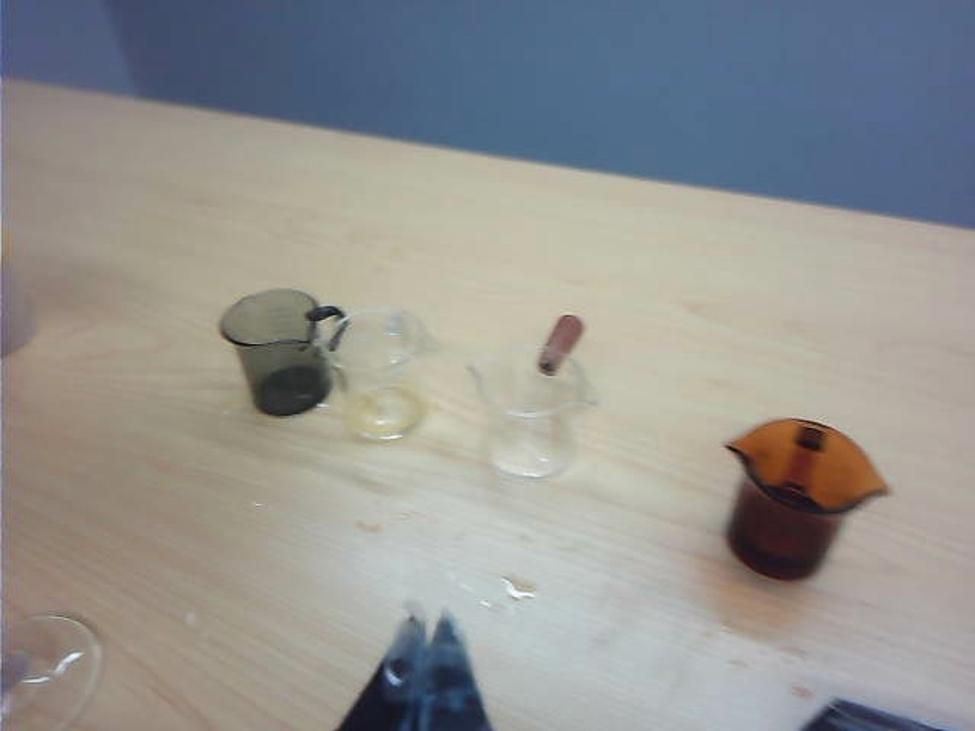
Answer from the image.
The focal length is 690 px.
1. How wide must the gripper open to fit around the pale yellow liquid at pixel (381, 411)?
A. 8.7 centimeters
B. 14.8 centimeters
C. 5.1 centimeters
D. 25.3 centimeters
C
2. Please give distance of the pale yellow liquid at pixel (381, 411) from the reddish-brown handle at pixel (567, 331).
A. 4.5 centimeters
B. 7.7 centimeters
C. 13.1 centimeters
C
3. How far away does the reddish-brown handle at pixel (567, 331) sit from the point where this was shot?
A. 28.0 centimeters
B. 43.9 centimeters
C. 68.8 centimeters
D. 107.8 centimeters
B
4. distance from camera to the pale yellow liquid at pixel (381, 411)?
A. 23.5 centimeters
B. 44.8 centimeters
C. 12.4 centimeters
B
